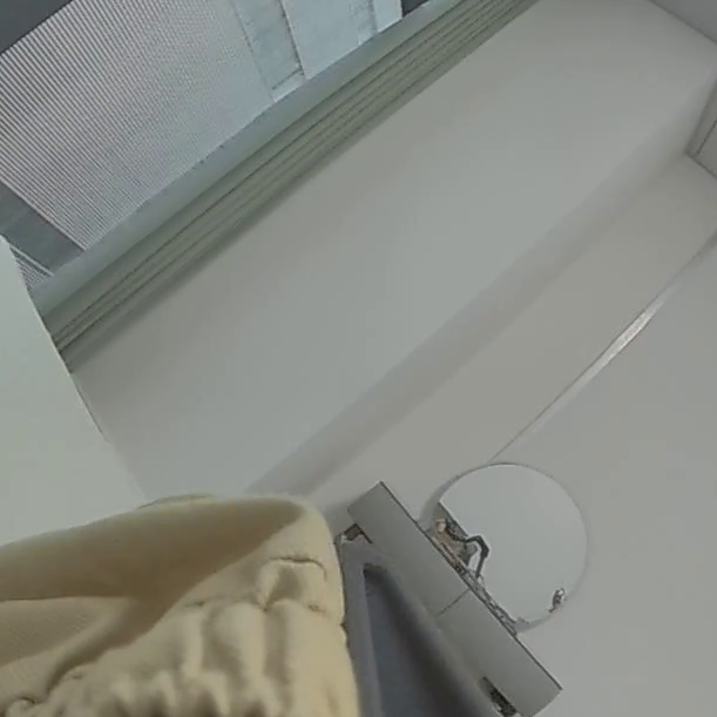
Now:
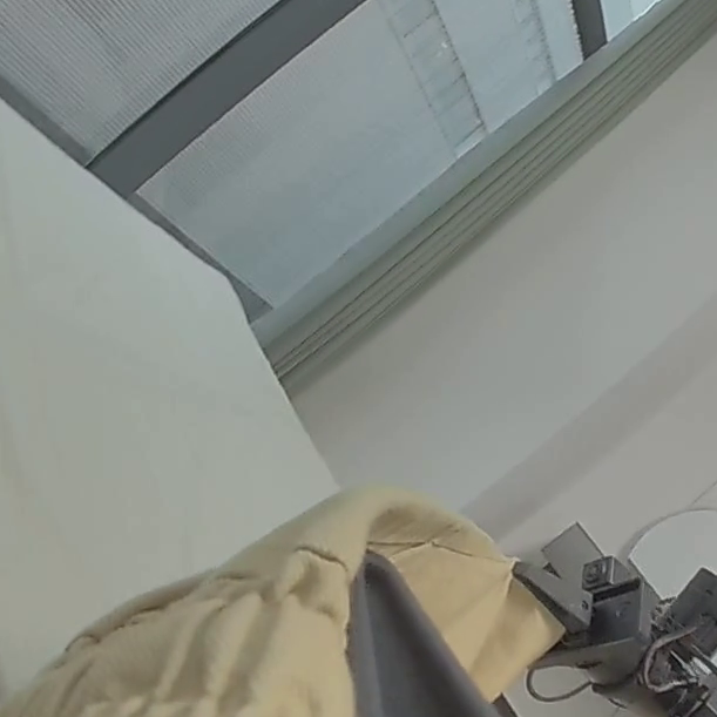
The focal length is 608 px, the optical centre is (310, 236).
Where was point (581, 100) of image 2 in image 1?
[399, 55]
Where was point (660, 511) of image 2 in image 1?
[461, 466]
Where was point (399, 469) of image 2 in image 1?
[199, 435]
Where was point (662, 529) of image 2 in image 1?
[465, 483]
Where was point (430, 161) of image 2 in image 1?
[234, 111]
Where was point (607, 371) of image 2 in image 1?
[410, 334]
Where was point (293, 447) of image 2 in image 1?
[72, 436]
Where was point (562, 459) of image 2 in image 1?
[366, 419]
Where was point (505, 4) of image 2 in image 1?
out of view
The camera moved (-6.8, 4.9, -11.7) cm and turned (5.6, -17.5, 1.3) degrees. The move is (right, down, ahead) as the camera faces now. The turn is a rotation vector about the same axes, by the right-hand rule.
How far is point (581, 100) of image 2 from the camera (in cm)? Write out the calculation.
Same point in image 1: (399, 55)
Lens distortion: too large to triangulate
Depth by eye ≈ 210.0 cm
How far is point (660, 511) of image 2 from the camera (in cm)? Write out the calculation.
Same point in image 1: (461, 466)
Lens distortion: too large to triangulate
Depth by eye ≈ 217.0 cm
